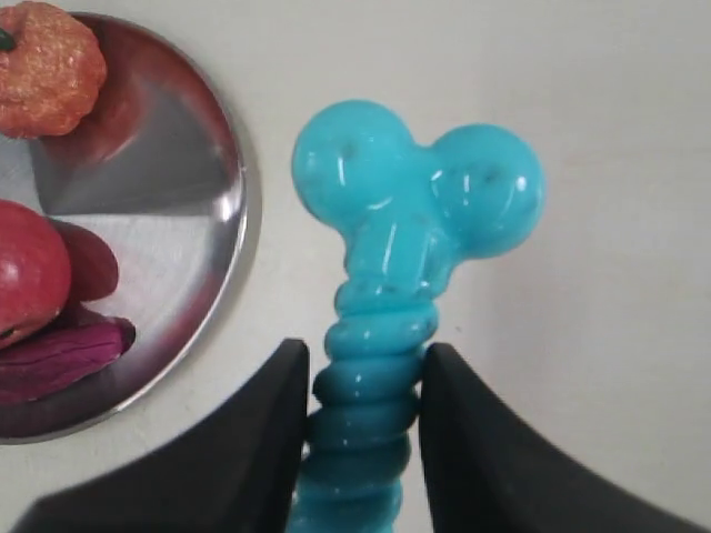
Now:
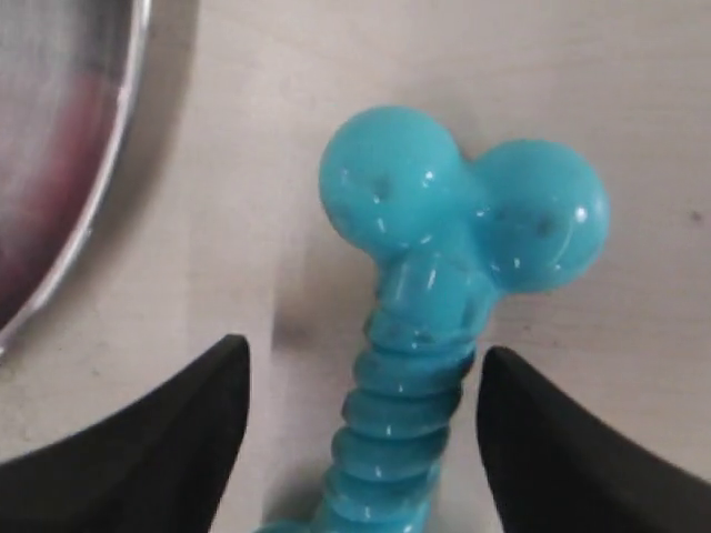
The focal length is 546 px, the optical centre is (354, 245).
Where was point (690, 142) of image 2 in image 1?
[445, 301]
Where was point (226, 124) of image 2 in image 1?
[260, 291]
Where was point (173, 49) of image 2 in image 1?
[241, 261]
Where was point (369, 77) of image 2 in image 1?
[320, 273]
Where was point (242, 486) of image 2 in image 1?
hidden
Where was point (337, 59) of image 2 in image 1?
[308, 266]
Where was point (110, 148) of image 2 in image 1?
[211, 300]
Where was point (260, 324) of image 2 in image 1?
hidden
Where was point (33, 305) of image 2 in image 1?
[167, 370]
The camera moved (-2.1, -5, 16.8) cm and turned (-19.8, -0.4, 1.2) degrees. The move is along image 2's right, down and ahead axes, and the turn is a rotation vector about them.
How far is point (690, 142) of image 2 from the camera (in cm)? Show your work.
Same point in image 1: (445, 301)
Lens distortion: small
With the camera's turn undone = (445, 301) rotated by (19.8, 0.4, -1.2) degrees = (450, 107)
Disparity in x = 450 - 690 = -240 px
Pixels from centre = 450 - 354 = 96 px
Depth = (focal length * move right - pixels from centre * move ahead) / disparity = (546 * (-2.1) - 96 * 16.8) / (-240) = (-1146.6 - 1612.8) / (-240) = -2759.4 / (-240) = 11.5 cm
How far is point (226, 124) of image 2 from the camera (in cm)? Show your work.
Same point in image 1: (260, 291)
Lens distortion: small
With the camera's turn undone = (260, 291) rotated by (19.8, 0.4, -1.2) degrees = (260, 101)
Disparity in x = 260 - 226 = 34 px
Pixels from centre = 260 - 354 = -94 px
Depth = (focal length * move right - pixels from centre * move ahead) / disparity = (546 * (-2.1) - (-94) * 16.8) / 34 = (-1146.6 - (-1579.2)) / 34 = 432.6 / 34 = 12.7 cm
